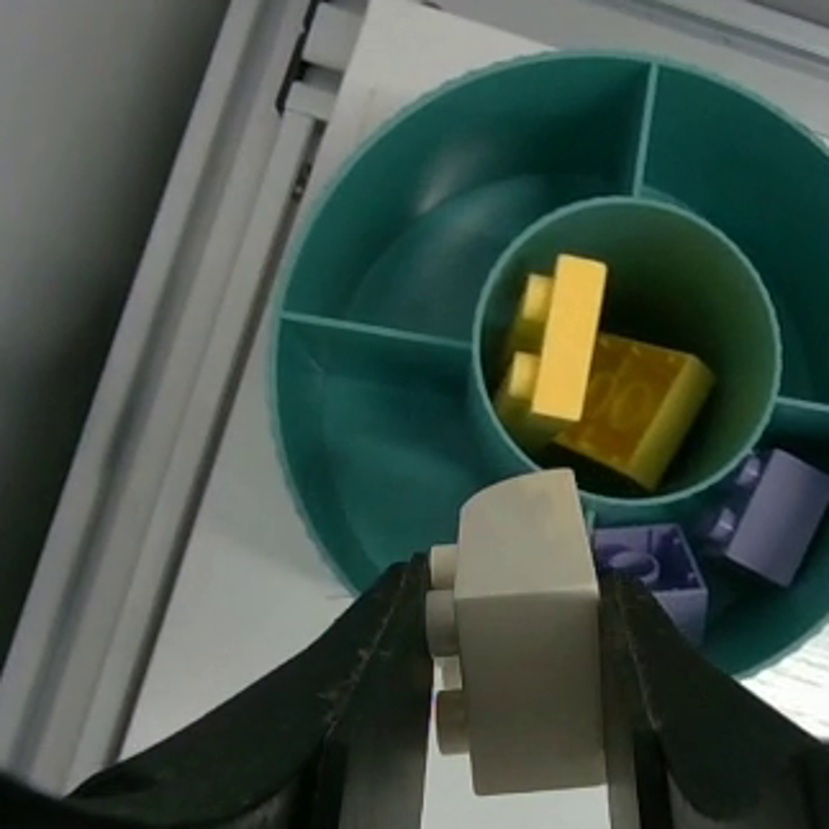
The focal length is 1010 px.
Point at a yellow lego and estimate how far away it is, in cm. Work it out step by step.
Pixel: (648, 388)
Edge pixels: (604, 464), (662, 346)
Apparent size = √((662 − 604)² + (464 − 346)²) = 131 px
True size ≈ 3.2 cm
Depth = focal length × true size ÷ apparent size = 1010 × 3.2 ÷ 131 = 24.7 cm
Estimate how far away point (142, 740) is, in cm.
29.2
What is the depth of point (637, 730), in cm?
8.6
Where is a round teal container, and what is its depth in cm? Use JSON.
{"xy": [478, 214], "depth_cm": 28.4}
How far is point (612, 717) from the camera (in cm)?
10.4
